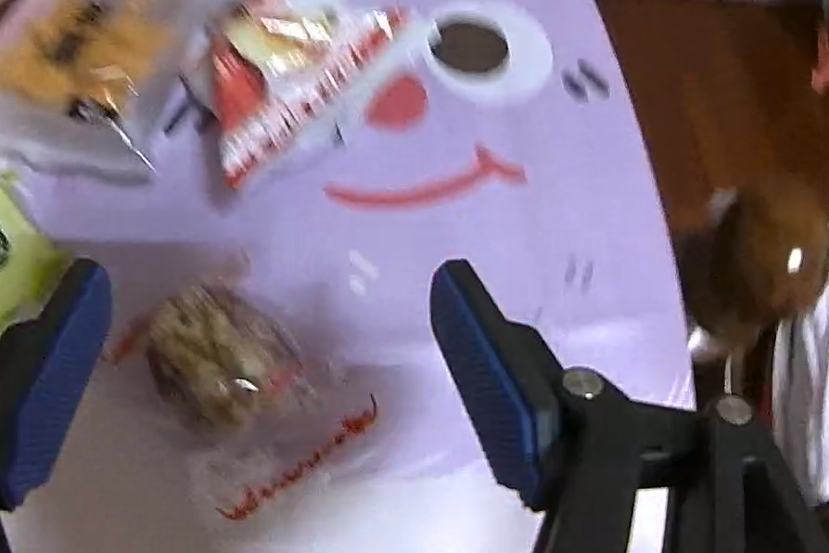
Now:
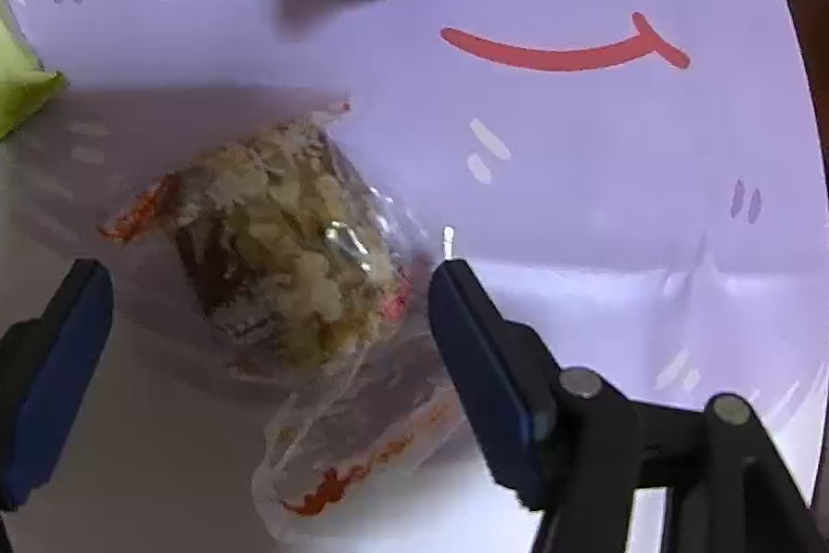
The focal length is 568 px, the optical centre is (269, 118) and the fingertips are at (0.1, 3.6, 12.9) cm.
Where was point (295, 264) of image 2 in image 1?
[196, 369]
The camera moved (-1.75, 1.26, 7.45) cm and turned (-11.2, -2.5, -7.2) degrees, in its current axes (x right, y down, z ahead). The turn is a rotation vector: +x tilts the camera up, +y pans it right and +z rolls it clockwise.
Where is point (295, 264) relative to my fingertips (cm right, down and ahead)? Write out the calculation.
Same point in image 1: (196, 369)
Lens distortion: too large to triangulate
Depth ≈ 10.1 cm
Right of the camera = (x - centre x) * depth / focal length = (295 - 269) * 10.1 / 568 = 0.5 cm
Down from the camera = (y - centre y) * depth / focal length = (264 - 118) * 10.1 / 568 = 2.6 cm
From the fingertips = (right, down, depth) - fingertips = (0.5, 2.6, 10.1) - (0.1, 3.6, 12.9) = (0.4, -1.0, -2.8) cm
Would closing now pinch that exact spot? maybe
